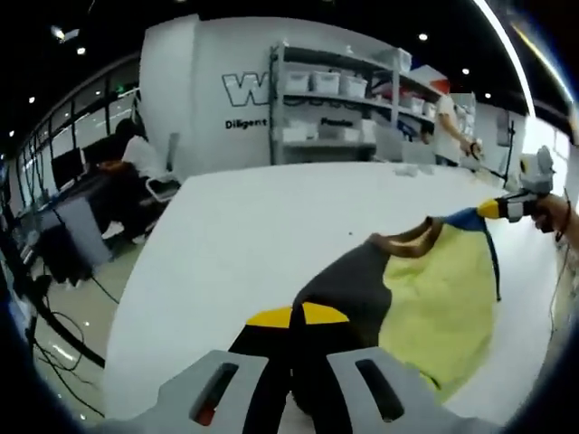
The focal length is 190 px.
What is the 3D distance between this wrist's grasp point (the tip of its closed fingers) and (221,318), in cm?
17.1

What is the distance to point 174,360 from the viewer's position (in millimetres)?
158

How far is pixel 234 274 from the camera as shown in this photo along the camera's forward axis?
30.7 centimetres

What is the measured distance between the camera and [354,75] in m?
2.176

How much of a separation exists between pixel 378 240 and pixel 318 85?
1990mm

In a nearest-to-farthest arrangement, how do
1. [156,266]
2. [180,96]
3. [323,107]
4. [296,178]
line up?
[156,266], [296,178], [180,96], [323,107]

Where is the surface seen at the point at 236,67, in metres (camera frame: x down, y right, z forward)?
(-1.842, -0.701, 1.765)

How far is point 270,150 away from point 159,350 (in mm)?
2503

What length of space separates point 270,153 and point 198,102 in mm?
1180

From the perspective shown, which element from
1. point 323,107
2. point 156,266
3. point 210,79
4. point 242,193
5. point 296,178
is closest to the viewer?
point 156,266

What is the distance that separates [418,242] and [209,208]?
51.3 cm

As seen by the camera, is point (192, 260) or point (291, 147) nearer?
point (192, 260)

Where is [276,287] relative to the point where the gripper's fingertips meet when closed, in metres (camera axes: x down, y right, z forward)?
(0.060, -0.024, 0.162)

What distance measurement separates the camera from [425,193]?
2.112 ft

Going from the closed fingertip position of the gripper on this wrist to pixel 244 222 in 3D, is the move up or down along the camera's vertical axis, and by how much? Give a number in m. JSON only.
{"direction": "up", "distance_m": 0.035}

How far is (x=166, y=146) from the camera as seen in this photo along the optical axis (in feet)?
5.906

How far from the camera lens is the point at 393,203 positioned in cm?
55.0

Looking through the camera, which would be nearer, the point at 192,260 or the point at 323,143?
the point at 192,260

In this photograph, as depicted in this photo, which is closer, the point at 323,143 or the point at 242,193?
the point at 242,193

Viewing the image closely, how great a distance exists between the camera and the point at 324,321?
0.085m

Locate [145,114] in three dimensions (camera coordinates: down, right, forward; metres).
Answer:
(-1.139, -1.650, 1.428)

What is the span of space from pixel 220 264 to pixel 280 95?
1.765 m

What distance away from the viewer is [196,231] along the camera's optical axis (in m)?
0.418

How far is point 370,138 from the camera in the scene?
2119 mm

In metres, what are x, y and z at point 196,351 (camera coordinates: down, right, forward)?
(0.173, -0.124, 0.178)

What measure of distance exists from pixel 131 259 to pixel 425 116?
4156mm

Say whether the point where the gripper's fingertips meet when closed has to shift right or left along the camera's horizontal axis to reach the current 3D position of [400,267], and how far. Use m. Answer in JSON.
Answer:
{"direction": "right", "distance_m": 0.132}
